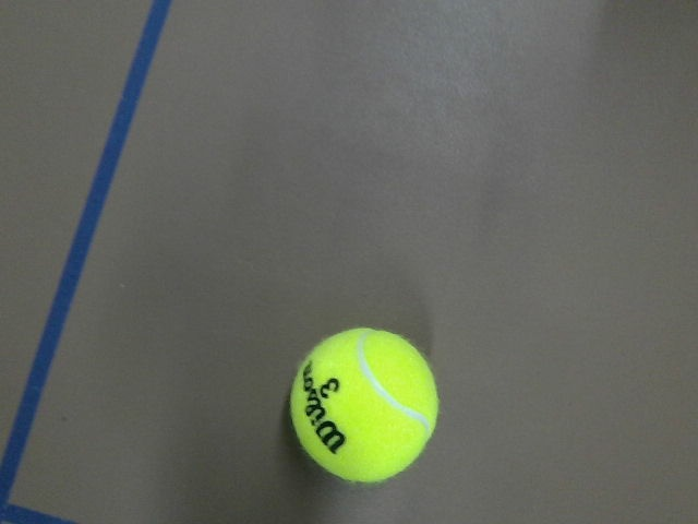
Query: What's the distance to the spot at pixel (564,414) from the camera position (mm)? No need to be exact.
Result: Approximately 255 mm.
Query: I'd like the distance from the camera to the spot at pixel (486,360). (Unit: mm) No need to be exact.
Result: Roughly 254 mm.
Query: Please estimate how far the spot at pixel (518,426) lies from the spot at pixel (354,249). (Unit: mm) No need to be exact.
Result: About 122 mm apart.
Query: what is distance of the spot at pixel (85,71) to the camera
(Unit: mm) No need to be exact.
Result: Looks like 252 mm.
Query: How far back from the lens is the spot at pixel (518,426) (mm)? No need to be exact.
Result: Approximately 255 mm.
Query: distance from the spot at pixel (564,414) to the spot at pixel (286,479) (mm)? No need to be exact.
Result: ~144 mm
